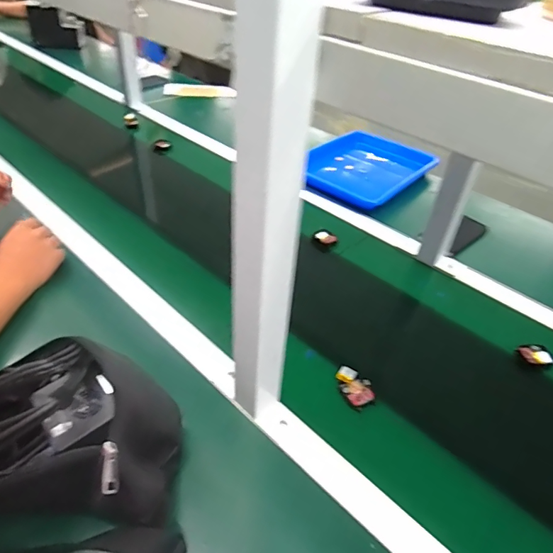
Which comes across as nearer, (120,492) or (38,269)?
(120,492)

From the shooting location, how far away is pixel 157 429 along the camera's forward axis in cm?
42.3

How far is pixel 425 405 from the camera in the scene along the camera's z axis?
808 millimetres

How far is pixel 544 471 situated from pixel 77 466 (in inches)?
29.51

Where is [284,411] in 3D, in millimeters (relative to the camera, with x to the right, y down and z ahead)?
(10, 161, 511)

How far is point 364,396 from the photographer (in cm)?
53.4

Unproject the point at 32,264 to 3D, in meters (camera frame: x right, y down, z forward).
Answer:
(-0.355, -0.018, 0.623)

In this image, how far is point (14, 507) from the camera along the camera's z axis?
1.231 ft

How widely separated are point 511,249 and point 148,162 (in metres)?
1.077

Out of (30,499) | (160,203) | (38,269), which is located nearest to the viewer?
(30,499)

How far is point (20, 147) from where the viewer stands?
114.5cm

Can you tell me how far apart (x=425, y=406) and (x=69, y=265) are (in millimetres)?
676

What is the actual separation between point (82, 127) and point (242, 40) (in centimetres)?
233.2

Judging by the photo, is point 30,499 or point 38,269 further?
point 38,269

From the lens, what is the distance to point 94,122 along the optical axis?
2.267 m

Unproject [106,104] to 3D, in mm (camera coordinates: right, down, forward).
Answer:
(-863, -874, 2178)

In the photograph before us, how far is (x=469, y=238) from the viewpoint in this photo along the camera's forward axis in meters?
0.854

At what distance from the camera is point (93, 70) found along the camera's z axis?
5.620 feet

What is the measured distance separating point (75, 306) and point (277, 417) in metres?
0.372

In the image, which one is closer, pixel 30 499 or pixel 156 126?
pixel 30 499

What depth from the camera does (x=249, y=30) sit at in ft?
0.857

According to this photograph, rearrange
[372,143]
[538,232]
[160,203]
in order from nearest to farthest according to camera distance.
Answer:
[538,232], [372,143], [160,203]

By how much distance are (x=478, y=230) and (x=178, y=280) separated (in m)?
1.043
